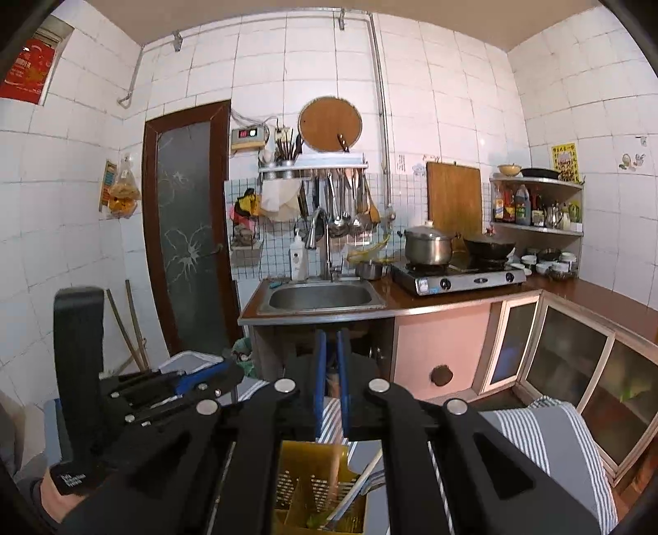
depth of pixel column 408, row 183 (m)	1.42
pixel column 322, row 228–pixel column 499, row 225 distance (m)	1.23
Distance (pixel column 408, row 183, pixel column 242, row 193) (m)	0.98
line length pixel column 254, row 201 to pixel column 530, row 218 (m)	1.74
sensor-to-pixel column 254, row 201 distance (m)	1.22
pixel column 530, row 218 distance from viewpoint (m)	1.29
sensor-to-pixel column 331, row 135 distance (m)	1.31
